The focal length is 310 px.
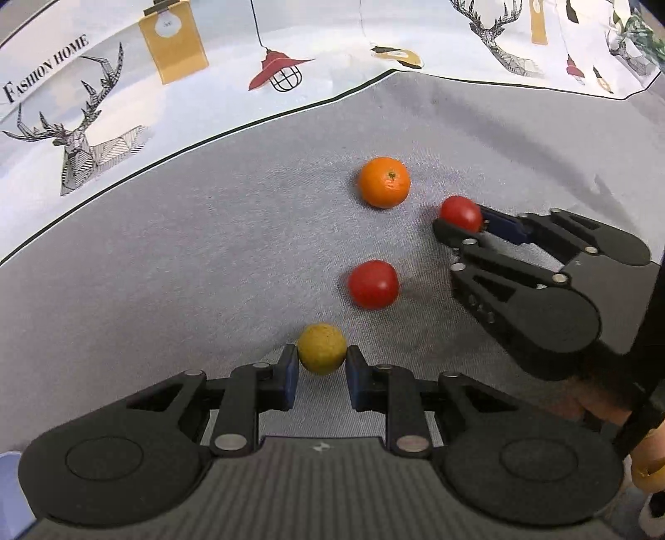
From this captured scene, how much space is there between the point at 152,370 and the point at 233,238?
10.7cm

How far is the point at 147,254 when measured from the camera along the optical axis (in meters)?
0.20

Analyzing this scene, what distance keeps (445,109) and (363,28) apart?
176 millimetres

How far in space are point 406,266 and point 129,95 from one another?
0.35m

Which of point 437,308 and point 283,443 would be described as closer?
point 283,443

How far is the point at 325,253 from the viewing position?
0.676 feet

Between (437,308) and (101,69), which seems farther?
(101,69)

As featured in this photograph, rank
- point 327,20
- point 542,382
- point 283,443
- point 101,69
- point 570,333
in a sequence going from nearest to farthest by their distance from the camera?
point 283,443
point 570,333
point 542,382
point 101,69
point 327,20

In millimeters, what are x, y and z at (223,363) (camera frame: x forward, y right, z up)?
(178, -62, -53)

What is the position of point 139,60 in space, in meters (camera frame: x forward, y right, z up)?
(0.239, -0.211, 0.247)

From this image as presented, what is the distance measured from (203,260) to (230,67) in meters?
0.24

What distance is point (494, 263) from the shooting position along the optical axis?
5.76 inches

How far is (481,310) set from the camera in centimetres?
13.1

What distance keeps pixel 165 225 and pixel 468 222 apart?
8.67 inches

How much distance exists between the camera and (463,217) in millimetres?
191

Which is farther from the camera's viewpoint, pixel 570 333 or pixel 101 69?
pixel 101 69

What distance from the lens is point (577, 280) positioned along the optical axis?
0.12m

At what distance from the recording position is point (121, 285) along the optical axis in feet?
0.64

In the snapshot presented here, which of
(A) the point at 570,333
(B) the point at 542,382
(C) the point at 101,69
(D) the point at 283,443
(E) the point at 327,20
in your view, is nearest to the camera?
(D) the point at 283,443

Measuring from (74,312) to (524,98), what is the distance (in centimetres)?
53.8

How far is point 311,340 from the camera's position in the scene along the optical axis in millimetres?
144

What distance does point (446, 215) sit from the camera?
0.20 metres

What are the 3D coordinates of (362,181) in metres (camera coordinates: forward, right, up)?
(0.210, 0.027, 0.068)
